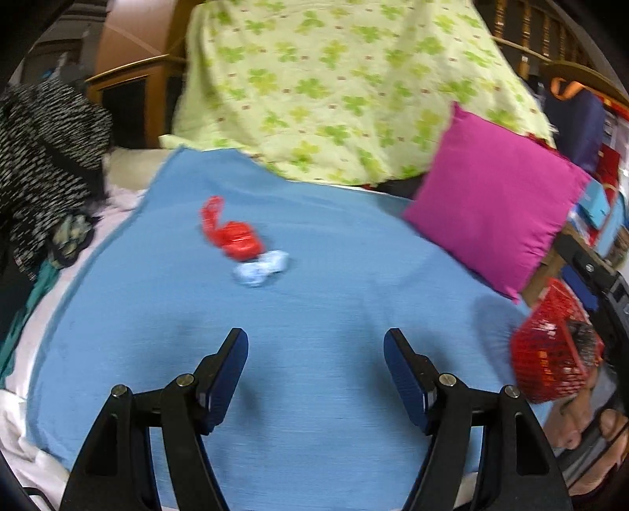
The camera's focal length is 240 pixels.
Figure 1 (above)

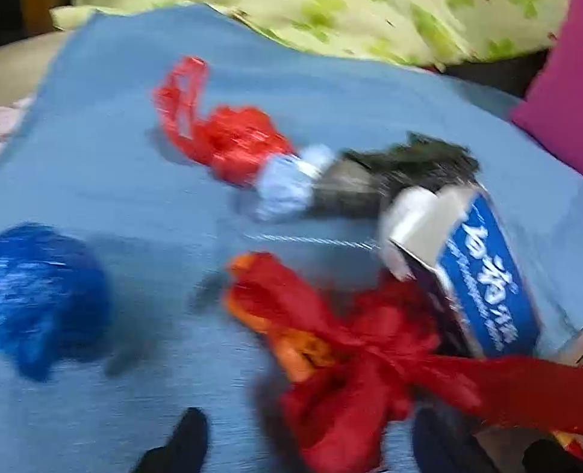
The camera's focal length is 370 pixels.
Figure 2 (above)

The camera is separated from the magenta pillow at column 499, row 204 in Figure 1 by 38 centimetres.
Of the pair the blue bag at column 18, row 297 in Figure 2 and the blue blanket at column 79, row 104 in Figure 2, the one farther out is the blue blanket.
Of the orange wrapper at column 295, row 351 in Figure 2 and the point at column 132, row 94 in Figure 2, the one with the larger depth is the point at column 132, row 94 in Figure 2.
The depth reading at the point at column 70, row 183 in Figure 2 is 26 centimetres.
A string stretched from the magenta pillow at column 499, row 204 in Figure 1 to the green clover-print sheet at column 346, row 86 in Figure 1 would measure 79 centimetres.
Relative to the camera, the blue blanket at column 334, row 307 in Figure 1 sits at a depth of 34 centimetres.
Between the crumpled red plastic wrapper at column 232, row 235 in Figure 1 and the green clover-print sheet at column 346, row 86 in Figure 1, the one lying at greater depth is the green clover-print sheet.
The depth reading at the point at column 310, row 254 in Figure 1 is 43 centimetres.
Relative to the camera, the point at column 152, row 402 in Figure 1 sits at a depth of 6 centimetres.
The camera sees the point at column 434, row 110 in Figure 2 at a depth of 44 centimetres.
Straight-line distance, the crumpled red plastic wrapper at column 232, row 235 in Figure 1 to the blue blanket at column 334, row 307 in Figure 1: 20 centimetres.
